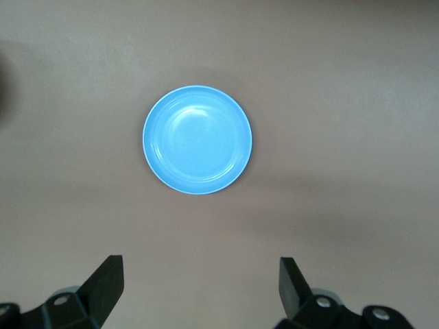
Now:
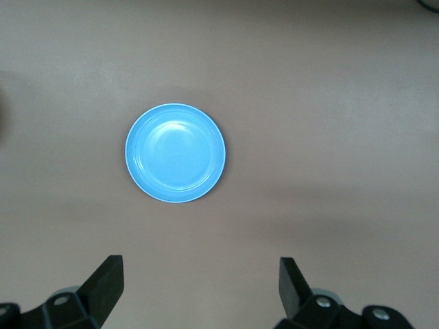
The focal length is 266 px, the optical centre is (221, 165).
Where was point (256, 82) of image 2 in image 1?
[289, 66]
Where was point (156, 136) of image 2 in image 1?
[177, 120]
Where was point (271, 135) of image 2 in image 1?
[301, 125]
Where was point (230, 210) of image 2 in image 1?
[252, 204]
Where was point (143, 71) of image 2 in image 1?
[166, 48]
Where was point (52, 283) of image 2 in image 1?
[59, 273]
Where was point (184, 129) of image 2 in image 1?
[207, 114]
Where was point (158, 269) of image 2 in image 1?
[171, 263]
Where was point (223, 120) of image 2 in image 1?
[251, 106]
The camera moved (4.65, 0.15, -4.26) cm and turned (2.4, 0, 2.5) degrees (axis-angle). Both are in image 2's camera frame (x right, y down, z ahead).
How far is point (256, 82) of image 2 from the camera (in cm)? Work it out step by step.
Match in image 1: (289, 66)
Lens distortion: small
Without the rotation = (289, 66) rotated by (-2.4, 0, -2.5) degrees = (284, 76)
Disparity in x = 284 − 256 = 28 px
Pixels from centre = 284 − 221 = 63 px
Depth = (focal length × move right − pixels from centre × move ahead) ÷ disparity = (266 × 4.65 − 63 × (-4.26)) ÷ 28 = (1236.9 − (-268.38)) ÷ 28 = 1505.28 ÷ 28 = 53.8 cm
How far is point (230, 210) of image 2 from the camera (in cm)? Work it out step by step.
Match in image 1: (252, 204)
Lens distortion: small
Without the rotation = (252, 204) rotated by (-2.4, 0, -2.5) degrees = (254, 214)
Disparity in x = 254 − 230 = 24 px
Pixels from centre = 254 − 221 = 33 px
Depth = (focal length × move right − pixels from centre × move ahead) ÷ disparity = (266 × 4.65 − 33 × (-4.26)) ÷ 24 = (1236.9 − (-140.58)) ÷ 24 = 1377.48 ÷ 24 = 57.4 cm
